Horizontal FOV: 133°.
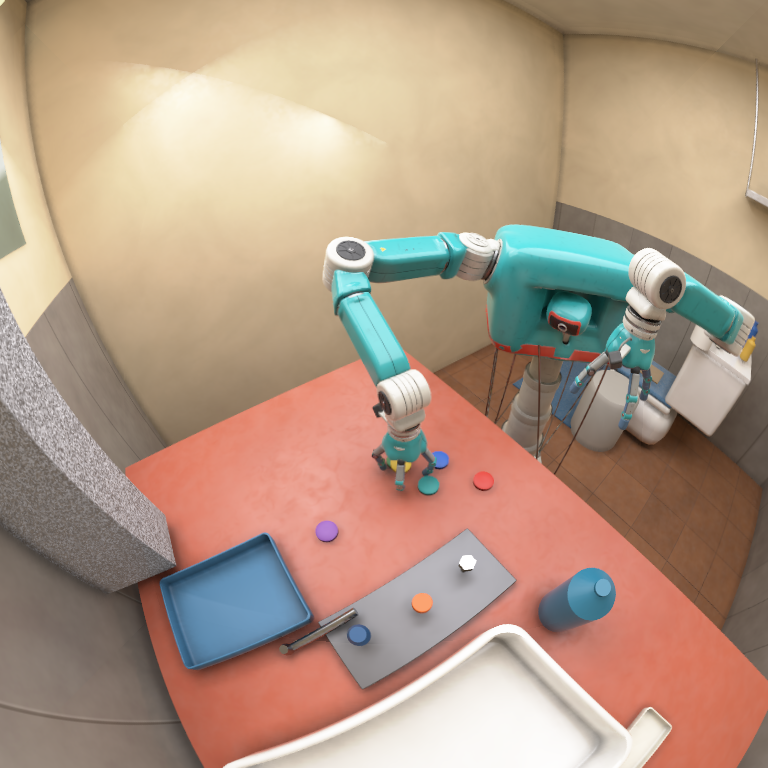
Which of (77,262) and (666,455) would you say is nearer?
(77,262)

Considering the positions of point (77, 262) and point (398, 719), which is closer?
point (398, 719)

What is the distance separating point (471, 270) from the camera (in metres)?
0.724

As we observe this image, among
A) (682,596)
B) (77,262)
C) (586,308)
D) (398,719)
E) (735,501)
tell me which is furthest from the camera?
(735,501)

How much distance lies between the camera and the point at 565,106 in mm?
1490

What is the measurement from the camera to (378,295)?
64.80 inches

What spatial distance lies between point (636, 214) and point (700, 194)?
50.2cm

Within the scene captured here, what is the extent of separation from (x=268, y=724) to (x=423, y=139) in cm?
197.4

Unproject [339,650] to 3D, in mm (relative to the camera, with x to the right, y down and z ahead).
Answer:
(-71, 426, 406)

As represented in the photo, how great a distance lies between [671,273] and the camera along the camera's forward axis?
29.2 cm

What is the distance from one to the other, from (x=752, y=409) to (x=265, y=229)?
9.816 feet

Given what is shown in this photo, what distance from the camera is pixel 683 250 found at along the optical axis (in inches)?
52.94

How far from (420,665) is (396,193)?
1648mm

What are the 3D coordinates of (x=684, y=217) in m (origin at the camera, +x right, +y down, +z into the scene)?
(1.837, -1.018, 1.238)

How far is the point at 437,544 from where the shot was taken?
0.557 metres

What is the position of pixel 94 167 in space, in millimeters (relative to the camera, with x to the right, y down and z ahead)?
(-964, -721, 624)

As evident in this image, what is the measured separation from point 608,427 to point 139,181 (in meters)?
2.398

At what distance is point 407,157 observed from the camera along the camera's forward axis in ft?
4.177

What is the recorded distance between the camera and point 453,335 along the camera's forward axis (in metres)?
2.171

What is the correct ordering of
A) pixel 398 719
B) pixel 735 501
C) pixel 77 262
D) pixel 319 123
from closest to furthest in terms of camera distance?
pixel 398 719 → pixel 77 262 → pixel 319 123 → pixel 735 501

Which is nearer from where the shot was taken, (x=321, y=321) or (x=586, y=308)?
(x=586, y=308)

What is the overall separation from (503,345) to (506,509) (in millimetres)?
410

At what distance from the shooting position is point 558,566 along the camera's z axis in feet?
1.609
